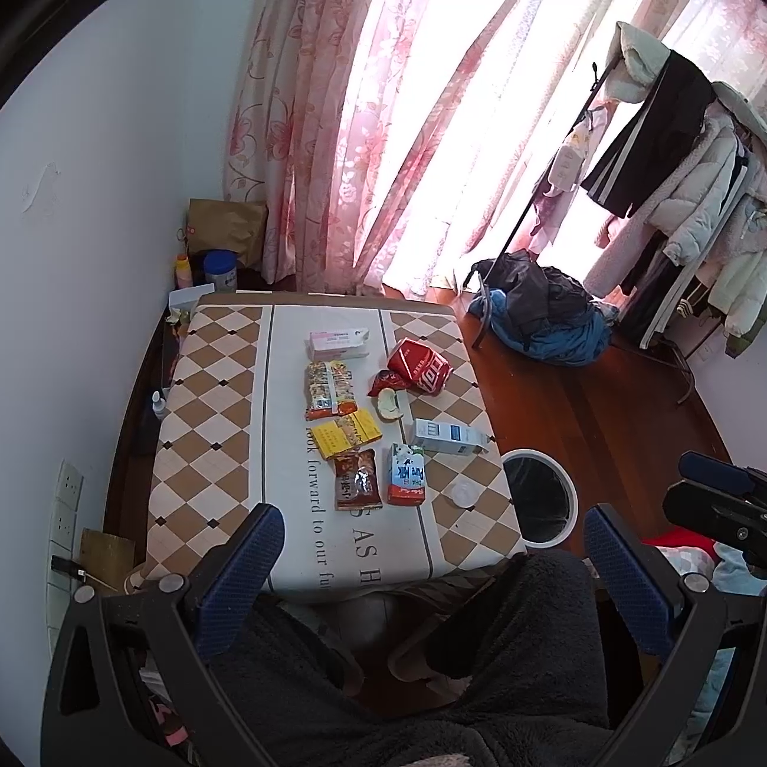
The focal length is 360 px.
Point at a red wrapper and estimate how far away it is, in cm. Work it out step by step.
Position in the image: (415, 360)
Edge pixels: (394, 348), (445, 381)
Size in pixels = √((445 − 394)² + (381 − 348)²) = 61 px
True size ≈ 10.3 cm
Depth = focal length × true size / size in pixels = 360 × 10.3 / 61 = 60.8 cm
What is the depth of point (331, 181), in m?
0.905
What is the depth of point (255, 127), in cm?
82.8
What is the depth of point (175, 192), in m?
0.826
